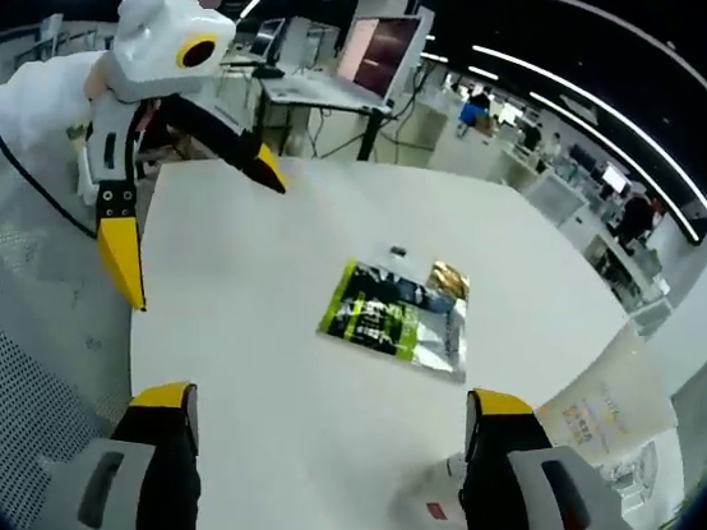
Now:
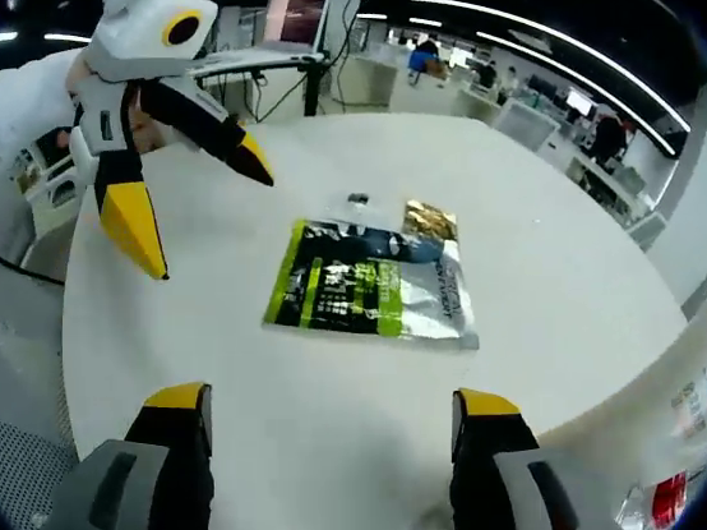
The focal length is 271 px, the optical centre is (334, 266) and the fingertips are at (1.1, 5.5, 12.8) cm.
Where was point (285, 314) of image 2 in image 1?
[334, 329]
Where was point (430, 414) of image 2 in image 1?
[424, 427]
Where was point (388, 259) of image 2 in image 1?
[412, 305]
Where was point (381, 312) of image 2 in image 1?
[401, 343]
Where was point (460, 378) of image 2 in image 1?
[450, 400]
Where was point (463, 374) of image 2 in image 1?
[452, 399]
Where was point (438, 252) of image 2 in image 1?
[450, 306]
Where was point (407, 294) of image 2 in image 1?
[422, 333]
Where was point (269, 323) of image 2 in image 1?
[322, 332]
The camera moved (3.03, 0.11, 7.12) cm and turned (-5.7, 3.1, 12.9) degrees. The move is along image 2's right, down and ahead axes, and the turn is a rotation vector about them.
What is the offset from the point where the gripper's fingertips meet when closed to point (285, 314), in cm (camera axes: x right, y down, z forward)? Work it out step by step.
Match in image 1: (334, 329)
Lens distortion: small
Corrected for the turn = (334, 329) rotated by (5.7, -3.1, -12.9) degrees = (330, 301)
Shift in x = 330 - 285 = 45 px
Pixels from centre = 330 - 334 = -4 px
Depth = (focal length * move right - pixels from centre * move ahead) / shift = (271 * 3.03 - (-4) * 7.12) / 45 = (821.13 - (-28.48)) / 45 = 849.61 / 45 = 18.9 cm
Right of the camera ~ -3.5 cm
Down from the camera ~ 3.5 cm
From the fingertips = (right, down, depth) - fingertips = (-3.5, 3.5, 18.9) - (1.1, 5.5, 12.8) = (-4.6, -2.0, 6.1) cm
Is that point where the fingertips would close? no
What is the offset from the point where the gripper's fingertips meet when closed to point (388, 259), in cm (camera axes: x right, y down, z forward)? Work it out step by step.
Match in image 1: (412, 305)
Lens distortion: too large to triangulate
Depth ~ 22.9 cm
Right of the camera ~ 4.7 cm
Down from the camera ~ -0.5 cm
From the fingertips = (right, down, depth) - fingertips = (4.7, -0.5, 22.9) - (1.1, 5.5, 12.8) = (3.6, -6.0, 10.1) cm
Is that point where the fingertips would close? no
